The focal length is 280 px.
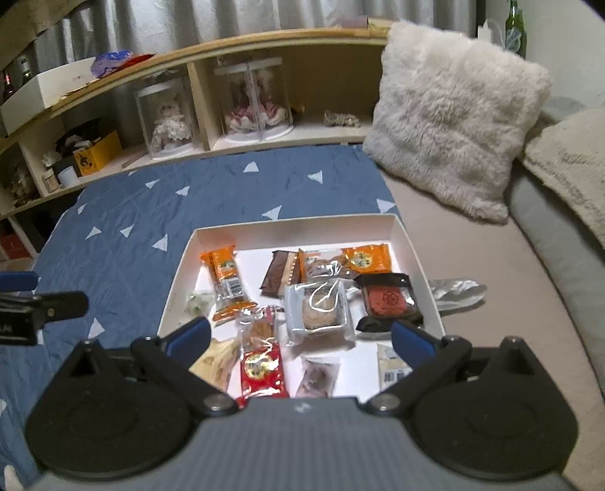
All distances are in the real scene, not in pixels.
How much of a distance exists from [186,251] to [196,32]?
31.98 inches

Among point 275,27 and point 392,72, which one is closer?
point 392,72

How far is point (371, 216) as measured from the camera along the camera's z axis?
0.41m

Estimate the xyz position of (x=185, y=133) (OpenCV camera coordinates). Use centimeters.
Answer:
(-32.3, -34.0, 67.2)

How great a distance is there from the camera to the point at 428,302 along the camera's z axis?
0.986 ft

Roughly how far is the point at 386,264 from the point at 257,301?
0.18 m

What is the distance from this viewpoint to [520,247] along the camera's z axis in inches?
16.87

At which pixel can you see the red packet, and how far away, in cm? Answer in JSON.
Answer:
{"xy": [262, 371], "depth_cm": 27.4}

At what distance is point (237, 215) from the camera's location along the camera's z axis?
0.50 metres

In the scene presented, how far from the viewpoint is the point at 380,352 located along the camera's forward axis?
29.8 cm

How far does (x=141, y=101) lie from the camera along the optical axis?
0.58 m

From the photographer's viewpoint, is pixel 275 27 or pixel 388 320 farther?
pixel 275 27

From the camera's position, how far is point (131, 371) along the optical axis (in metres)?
0.07

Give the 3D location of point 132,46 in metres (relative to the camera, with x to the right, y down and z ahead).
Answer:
(-0.593, -0.734, 0.633)

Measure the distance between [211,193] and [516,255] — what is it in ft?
2.03

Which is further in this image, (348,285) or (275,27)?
(275,27)

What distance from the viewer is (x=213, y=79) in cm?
61.7

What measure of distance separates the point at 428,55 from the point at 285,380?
0.60 m
